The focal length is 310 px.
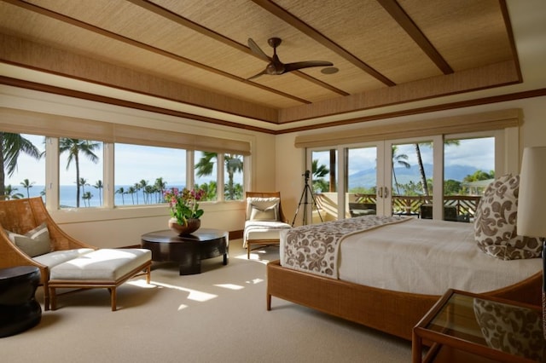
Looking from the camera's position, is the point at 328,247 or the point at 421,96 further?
the point at 421,96

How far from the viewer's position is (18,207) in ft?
10.3

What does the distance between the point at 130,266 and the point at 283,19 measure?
2.59 meters

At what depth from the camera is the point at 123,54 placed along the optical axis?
344 centimetres

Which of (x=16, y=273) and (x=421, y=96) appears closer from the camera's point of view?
(x=16, y=273)

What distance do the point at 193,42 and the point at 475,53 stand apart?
9.94ft

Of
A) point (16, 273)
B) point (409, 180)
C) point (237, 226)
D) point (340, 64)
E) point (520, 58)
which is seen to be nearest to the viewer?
point (16, 273)

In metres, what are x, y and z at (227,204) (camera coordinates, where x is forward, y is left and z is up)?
(5.85, 0.85, -0.44)

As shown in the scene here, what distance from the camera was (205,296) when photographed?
2924mm

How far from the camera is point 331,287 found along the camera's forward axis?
2229mm

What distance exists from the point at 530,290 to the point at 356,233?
1065 millimetres

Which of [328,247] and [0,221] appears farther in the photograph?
[0,221]

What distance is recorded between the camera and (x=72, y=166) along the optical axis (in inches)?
161

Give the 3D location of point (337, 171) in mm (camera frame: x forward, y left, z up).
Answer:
(5832, -1203, 183)

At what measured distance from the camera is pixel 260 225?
15.6 feet

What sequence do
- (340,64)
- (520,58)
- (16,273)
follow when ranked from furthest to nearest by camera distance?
1. (340,64)
2. (520,58)
3. (16,273)

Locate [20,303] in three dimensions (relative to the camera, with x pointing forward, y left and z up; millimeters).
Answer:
(2246, 1819, -881)

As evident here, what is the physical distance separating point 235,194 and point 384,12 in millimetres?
4263

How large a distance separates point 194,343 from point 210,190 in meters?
3.84

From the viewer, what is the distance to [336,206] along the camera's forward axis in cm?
589

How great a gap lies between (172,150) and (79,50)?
6.83 ft

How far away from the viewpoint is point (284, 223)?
16.3ft

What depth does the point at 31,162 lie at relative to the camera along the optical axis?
148 inches
